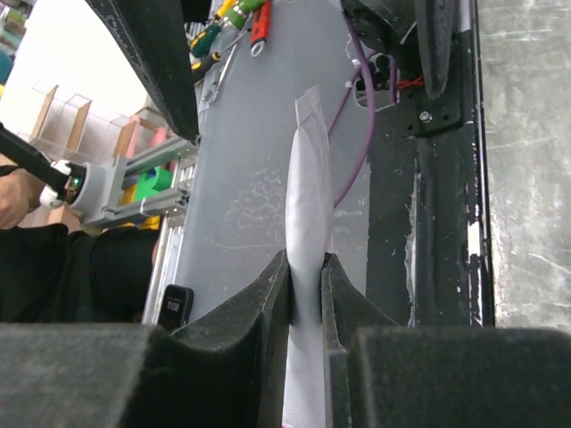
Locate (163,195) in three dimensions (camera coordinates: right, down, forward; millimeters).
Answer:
(-222, -34, 737)

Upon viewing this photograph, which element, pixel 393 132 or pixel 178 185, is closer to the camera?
pixel 393 132

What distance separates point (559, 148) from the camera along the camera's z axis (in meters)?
0.306

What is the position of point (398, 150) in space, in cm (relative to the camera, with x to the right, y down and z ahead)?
(12.6, -7.1, 41.9)

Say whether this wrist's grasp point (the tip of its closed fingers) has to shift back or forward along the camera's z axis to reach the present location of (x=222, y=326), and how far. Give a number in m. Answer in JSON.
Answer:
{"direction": "back", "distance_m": 0.069}

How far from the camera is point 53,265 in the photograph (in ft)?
3.272

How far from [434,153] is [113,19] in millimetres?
338

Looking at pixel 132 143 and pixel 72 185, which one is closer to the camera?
pixel 72 185

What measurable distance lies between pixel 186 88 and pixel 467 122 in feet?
1.044

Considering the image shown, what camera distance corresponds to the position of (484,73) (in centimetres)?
37.5

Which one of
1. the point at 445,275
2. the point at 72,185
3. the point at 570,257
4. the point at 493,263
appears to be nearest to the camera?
the point at 570,257

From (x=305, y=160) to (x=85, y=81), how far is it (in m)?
2.665

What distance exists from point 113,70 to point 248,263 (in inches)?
95.27

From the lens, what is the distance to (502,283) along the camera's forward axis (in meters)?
0.309

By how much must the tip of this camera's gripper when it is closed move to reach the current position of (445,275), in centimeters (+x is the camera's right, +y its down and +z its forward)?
(13.9, 3.8, 19.5)

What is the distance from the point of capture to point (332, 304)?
9.2 cm

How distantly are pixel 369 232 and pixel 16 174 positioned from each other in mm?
824

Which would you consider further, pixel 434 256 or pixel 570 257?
pixel 434 256

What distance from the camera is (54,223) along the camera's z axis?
1.118m

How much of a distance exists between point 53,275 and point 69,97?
158.8 centimetres

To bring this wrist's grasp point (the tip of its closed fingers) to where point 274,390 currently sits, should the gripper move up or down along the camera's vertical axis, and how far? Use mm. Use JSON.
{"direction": "down", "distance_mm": 24}

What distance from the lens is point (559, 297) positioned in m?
0.277

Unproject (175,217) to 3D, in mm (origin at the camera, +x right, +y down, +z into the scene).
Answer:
(-200, 6, 733)

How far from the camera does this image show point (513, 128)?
339 millimetres

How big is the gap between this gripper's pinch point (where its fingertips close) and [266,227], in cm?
39.2

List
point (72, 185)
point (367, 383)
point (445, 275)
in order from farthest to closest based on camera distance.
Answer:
point (72, 185)
point (445, 275)
point (367, 383)

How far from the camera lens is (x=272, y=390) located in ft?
0.297
